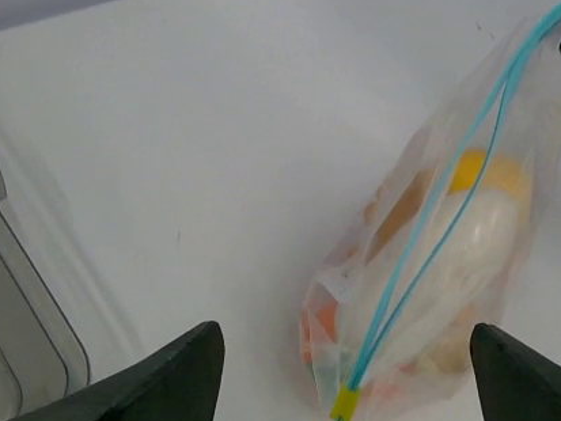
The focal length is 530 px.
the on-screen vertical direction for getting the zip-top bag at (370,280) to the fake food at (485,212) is up
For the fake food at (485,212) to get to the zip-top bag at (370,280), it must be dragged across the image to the left.
